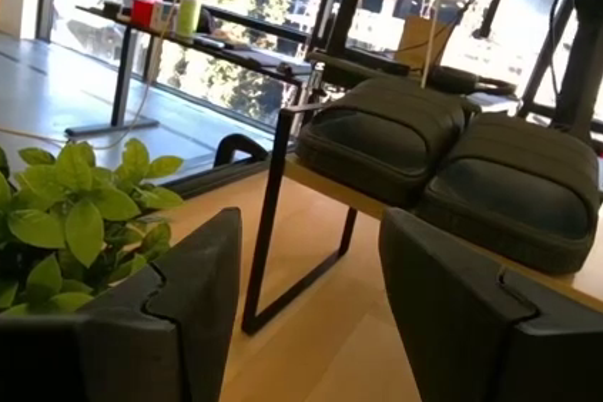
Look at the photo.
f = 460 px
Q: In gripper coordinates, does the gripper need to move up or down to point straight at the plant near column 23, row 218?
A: down
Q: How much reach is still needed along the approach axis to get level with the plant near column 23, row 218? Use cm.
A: 7.3 centimeters
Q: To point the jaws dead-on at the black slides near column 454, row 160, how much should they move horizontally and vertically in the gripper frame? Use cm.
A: right by 9.9 centimeters, down by 4.4 centimeters
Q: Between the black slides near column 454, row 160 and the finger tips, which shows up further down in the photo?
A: the finger tips
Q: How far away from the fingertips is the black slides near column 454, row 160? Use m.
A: 0.196 meters
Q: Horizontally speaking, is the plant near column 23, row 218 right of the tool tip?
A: no
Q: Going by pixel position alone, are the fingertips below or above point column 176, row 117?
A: below
